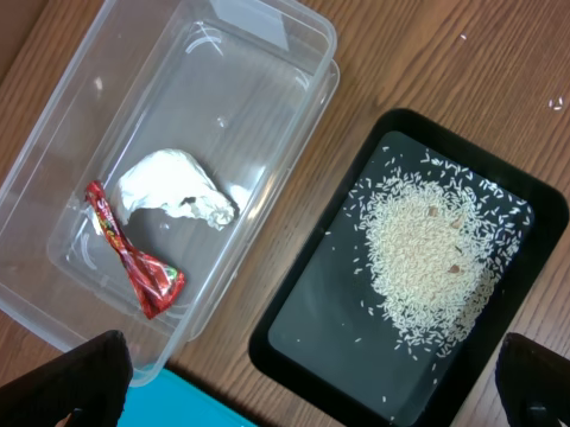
**Question:** With respect to the gripper, is the black tray seen at <377, 386> located on the left or on the right? Reply in plain English.
**Answer:** Right, that's it.

**Question:** With respect to the gripper, is the red wrapper seen at <157, 279> located on the left or on the right? Reply in plain English.
**Answer:** Left, that's it.

**Question:** How much more must the gripper move forward for its fingers to be level with the red wrapper seen at <157, 279>? Reply in plain English.
**Answer:** Approx. 239 mm.

**Question:** What advance is still needed to bring the fingertips level with the black tray seen at <377, 386>? Reply in plain English.
**Answer:** 198 mm forward.

